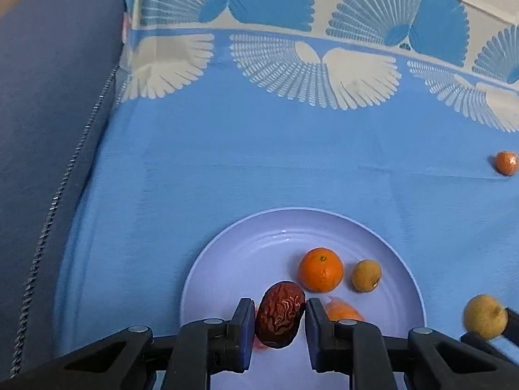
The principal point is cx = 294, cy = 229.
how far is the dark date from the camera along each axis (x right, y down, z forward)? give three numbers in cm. [0.0, 3.2, 13.7]
